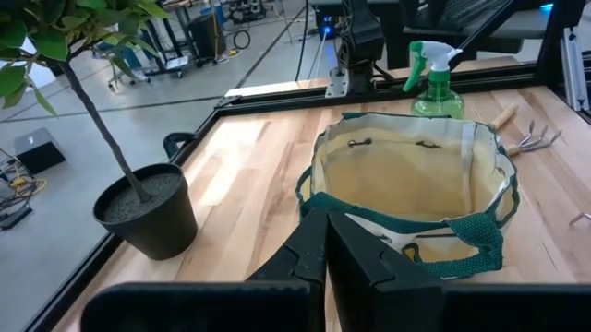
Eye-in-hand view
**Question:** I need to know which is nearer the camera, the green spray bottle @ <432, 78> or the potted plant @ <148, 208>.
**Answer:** The potted plant.

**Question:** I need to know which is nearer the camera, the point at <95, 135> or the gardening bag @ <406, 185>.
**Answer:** The gardening bag @ <406, 185>.

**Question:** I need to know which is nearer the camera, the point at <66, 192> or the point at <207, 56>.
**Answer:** The point at <66, 192>.

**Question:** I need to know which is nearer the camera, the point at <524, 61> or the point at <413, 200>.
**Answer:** The point at <413, 200>.

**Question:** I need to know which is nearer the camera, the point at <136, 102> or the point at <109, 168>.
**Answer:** The point at <109, 168>.

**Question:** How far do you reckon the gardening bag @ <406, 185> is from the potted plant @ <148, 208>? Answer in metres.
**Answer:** 0.33 meters.

